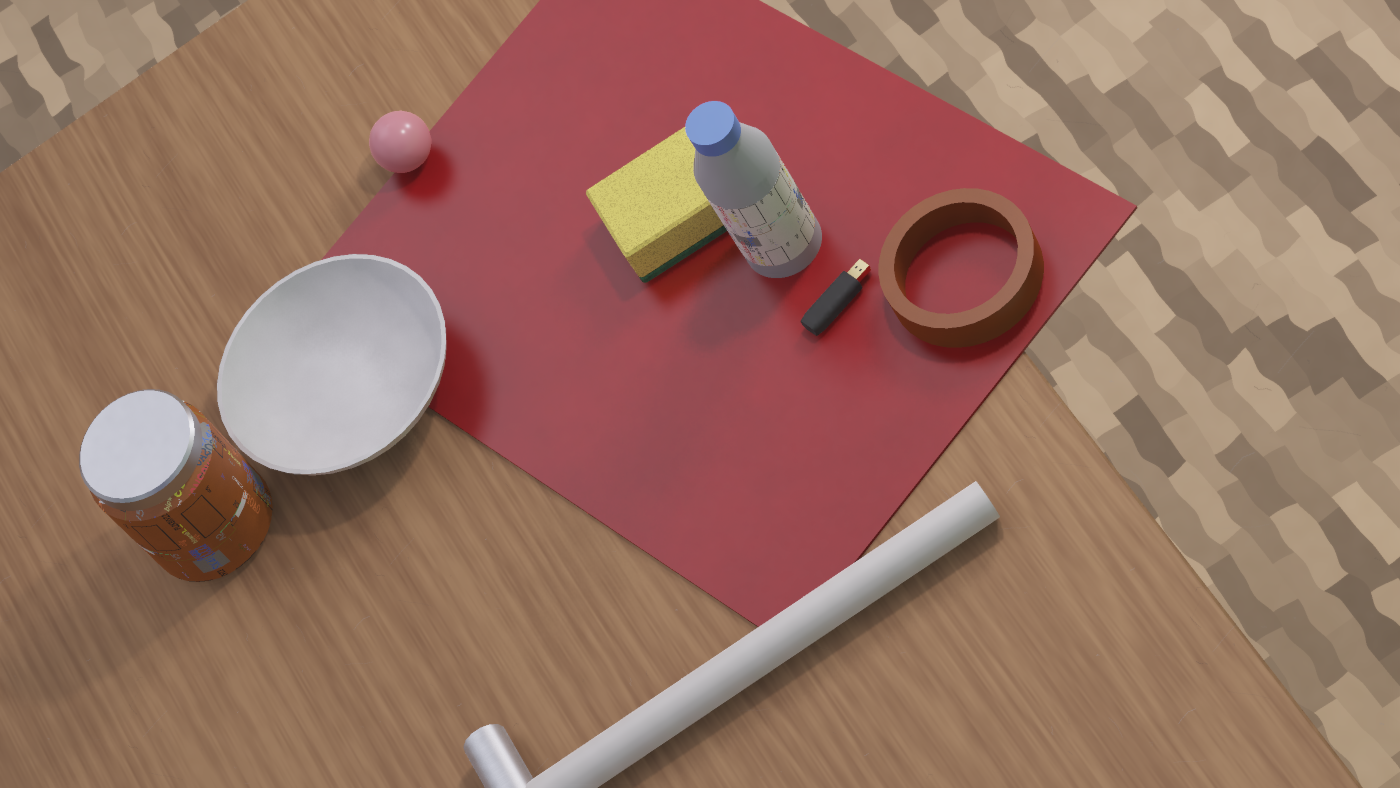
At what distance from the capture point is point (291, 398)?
236.5cm

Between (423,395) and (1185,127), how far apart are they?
99.7 centimetres

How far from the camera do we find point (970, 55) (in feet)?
10.544

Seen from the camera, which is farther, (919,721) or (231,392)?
(231,392)

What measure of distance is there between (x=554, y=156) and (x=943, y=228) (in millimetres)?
275

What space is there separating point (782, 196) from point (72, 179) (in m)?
0.550

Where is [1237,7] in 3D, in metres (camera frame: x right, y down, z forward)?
(0.449, -0.323, 3.147)

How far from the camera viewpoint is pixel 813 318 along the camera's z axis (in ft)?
7.400

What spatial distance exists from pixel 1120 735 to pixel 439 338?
51.4 centimetres

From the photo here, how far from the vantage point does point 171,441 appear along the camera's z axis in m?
2.246

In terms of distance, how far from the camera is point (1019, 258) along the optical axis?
221.3 centimetres

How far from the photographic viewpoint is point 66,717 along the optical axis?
91.15 inches

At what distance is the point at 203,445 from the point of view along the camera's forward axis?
2.257 metres

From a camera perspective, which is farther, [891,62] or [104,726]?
[891,62]

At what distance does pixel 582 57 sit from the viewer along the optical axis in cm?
242.2

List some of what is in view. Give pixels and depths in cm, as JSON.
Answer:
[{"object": "bottle", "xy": [752, 192], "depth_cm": 221.1}, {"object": "bowl", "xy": [332, 365], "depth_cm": 236.7}]

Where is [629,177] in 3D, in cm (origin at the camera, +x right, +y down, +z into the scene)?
(-4.3, -13.3, 232.0)

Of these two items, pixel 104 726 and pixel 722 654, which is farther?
pixel 104 726
